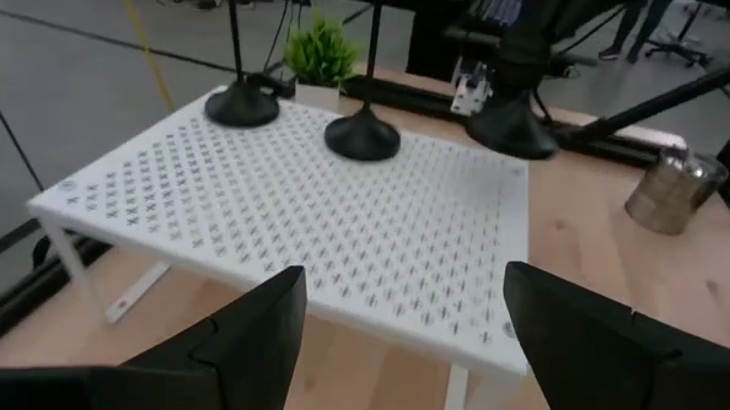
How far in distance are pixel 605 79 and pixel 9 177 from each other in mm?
3955

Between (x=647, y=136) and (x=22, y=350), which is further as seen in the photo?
(x=647, y=136)

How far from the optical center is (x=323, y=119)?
0.382 meters

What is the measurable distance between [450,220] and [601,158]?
519 millimetres

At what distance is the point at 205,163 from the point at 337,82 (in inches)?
13.53

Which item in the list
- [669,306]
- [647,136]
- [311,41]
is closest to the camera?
[669,306]

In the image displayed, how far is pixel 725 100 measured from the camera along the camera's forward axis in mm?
3247

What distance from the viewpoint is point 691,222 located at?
553 millimetres

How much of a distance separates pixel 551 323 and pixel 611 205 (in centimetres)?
57.6

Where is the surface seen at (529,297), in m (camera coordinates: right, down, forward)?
(0.038, 0.022, 0.092)

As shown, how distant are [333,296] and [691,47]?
5185 mm

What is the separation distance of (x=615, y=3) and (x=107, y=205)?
36.6 centimetres

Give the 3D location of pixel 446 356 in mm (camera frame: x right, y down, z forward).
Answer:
(43, 80, 209)

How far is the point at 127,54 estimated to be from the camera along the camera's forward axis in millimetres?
2930

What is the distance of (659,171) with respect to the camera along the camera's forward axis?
1.667 ft

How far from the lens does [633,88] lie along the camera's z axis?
313.8cm

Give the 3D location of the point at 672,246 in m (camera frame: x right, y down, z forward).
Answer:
(0.397, 0.053, 0.506)

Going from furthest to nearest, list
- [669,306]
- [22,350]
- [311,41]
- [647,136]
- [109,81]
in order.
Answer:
[109,81] → [647,136] → [311,41] → [669,306] → [22,350]

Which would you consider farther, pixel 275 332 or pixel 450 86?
pixel 450 86

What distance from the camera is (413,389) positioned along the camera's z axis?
325mm

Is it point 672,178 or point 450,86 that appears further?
point 450,86

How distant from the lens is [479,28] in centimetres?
93.3

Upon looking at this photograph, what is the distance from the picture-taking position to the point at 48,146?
1.952m
